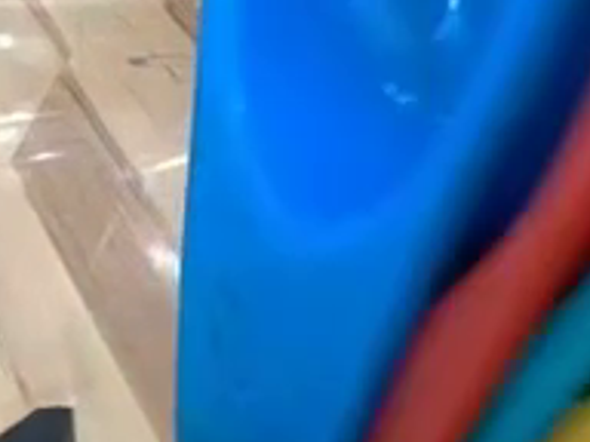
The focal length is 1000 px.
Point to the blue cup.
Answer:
(410, 59)

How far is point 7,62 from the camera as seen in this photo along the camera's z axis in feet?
0.841

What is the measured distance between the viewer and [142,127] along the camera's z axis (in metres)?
0.221

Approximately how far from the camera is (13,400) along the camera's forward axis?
285 millimetres

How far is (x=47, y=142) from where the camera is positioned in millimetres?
248

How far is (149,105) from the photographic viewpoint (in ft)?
0.717

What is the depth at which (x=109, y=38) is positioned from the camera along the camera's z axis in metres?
0.224

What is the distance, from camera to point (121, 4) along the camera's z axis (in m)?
0.219
